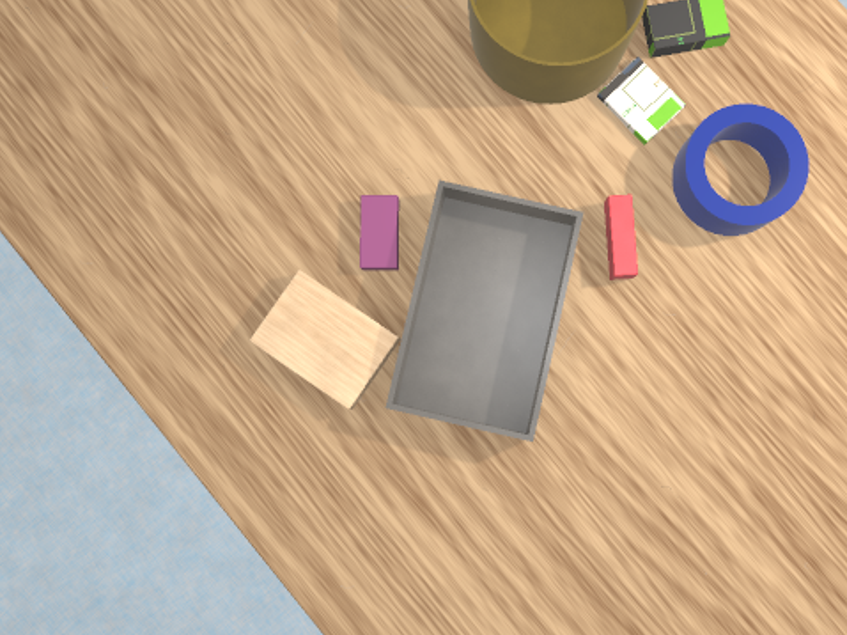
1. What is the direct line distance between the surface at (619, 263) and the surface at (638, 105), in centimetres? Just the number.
16
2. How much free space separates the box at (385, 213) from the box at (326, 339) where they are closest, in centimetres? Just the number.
3
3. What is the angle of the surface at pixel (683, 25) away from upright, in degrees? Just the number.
90
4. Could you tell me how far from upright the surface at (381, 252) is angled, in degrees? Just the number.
90
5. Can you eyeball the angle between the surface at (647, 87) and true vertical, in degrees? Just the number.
90
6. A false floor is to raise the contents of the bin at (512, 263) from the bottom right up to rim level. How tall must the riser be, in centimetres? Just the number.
4
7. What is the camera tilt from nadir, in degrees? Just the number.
7
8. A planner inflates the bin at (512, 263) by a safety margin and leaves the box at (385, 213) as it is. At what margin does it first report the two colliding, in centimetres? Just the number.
2
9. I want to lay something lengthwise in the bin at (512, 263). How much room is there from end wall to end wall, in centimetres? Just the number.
20
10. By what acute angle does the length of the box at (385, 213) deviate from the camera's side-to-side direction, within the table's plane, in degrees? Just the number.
90
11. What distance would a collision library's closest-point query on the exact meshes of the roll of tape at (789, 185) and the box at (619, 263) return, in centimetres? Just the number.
5
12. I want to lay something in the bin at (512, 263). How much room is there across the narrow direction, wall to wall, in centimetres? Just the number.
12
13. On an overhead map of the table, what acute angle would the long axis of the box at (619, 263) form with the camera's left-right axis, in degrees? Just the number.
87
